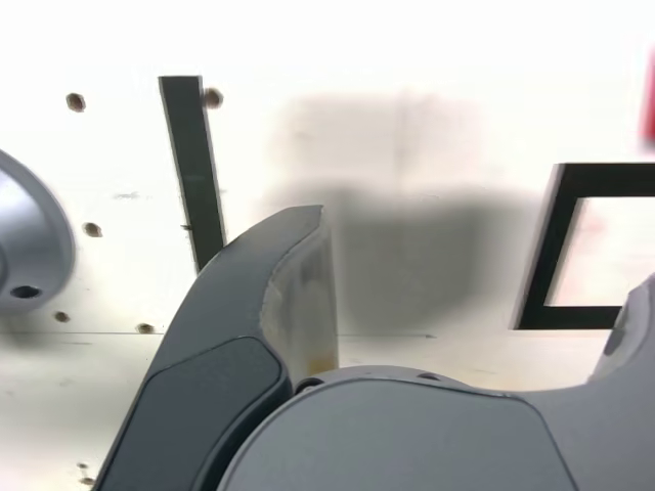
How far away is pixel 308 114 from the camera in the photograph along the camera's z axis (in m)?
0.187

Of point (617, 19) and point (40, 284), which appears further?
point (40, 284)

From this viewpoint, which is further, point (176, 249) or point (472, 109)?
point (176, 249)

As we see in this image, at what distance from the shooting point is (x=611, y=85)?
0.180 m

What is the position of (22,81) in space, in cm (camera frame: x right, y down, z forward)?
(-13.8, -7.5, 18.0)

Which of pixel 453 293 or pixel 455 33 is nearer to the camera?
pixel 455 33

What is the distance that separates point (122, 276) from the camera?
0.230 meters

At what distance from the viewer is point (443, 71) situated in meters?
0.178

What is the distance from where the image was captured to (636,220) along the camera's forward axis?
0.696ft

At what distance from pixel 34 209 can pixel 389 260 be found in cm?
18.6

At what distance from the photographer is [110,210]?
0.210m

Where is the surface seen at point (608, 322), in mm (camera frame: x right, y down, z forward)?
(176, 48, 245)

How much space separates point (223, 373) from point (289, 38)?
0.153 meters

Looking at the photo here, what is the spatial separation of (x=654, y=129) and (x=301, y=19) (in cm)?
17.4

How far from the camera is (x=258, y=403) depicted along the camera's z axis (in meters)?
0.064

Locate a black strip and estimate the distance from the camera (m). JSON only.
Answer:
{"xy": [192, 169], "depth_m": 0.200}

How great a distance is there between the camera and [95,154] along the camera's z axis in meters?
0.196

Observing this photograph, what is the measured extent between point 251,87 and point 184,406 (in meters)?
0.153
